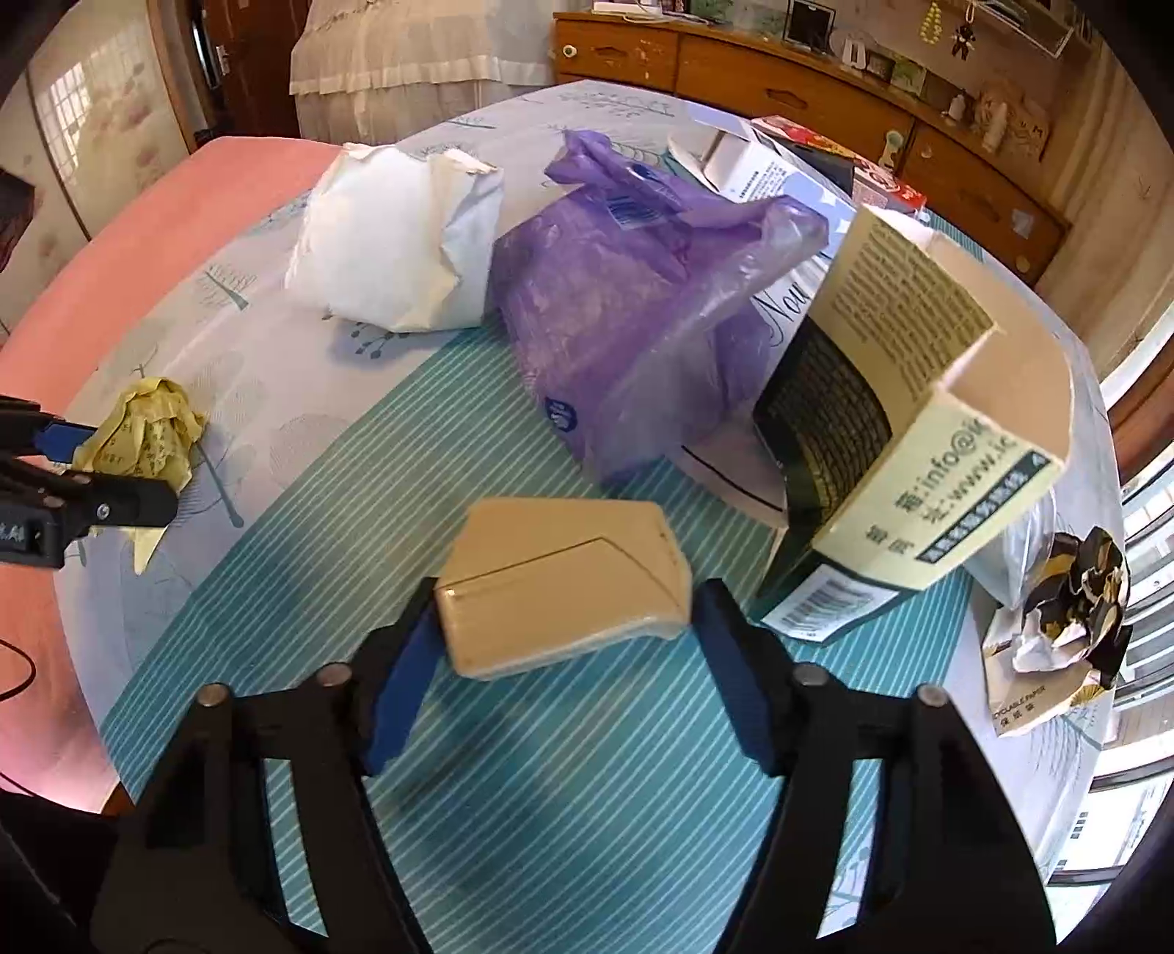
> Suppose two copies of the white paper bag at (397, 243) slid sideways at the same speed in opposite directions. Which way, right or left, is the one that exits the photo last going?
Right
> If this picture were projected onto a translucent screen, which side would the white paper bag at (397, 243) be on for someone watching from behind it: right or left?
Right
